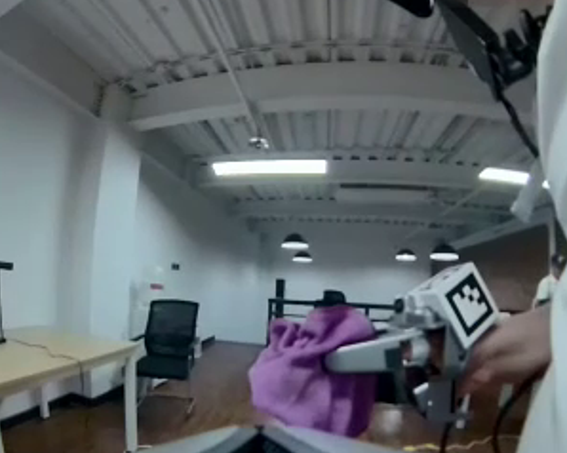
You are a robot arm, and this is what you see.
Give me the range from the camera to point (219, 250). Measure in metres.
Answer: I'd say 4.851 metres.
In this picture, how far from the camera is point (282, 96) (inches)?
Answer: Maybe 85.4 inches.
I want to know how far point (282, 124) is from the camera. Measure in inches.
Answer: It's 123.8 inches away.
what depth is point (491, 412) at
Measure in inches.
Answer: Close to 73.3 inches.
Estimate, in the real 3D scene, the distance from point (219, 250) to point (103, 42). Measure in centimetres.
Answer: ~356.7 centimetres
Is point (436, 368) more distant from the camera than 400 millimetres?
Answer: No
